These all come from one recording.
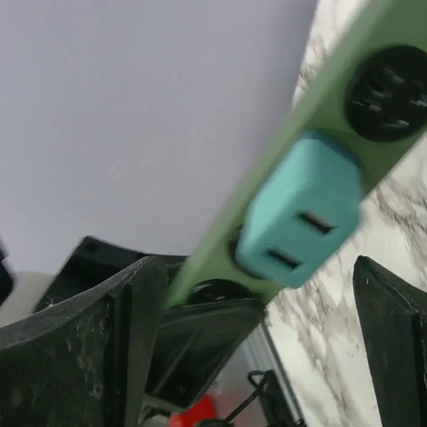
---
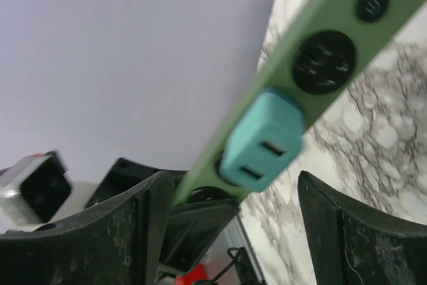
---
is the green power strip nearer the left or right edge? right
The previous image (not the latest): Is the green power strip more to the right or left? right
